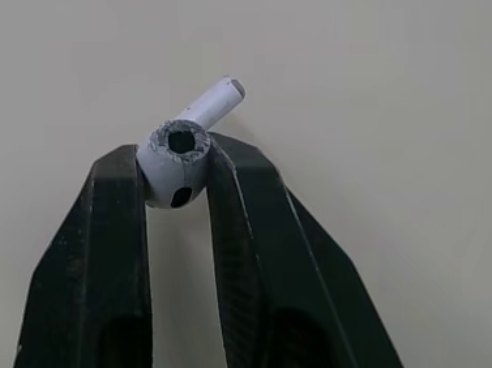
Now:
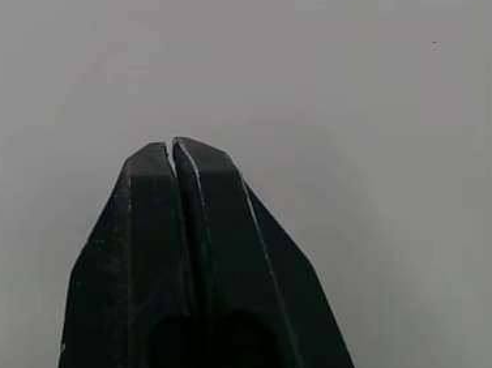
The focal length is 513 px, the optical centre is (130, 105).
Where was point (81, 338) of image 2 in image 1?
on the gripper
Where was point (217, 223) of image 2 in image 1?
on the gripper
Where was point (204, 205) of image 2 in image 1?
on the gripper
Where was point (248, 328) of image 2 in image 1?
on the gripper
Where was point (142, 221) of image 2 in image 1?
on the gripper
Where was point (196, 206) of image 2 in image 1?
on the gripper
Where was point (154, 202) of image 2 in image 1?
on the gripper
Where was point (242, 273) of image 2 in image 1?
on the gripper
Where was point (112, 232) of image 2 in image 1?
on the gripper
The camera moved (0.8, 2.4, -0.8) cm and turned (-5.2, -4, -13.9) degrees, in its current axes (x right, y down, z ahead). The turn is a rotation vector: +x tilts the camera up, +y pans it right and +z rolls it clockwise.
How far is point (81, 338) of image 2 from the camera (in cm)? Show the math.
Same point in image 1: it moves with the camera, so can't triangulate
Estimated depth ≈ 5.8 cm
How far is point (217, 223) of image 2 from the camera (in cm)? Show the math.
Same point in image 1: it moves with the camera, so can't triangulate
Estimated depth ≈ 6.7 cm
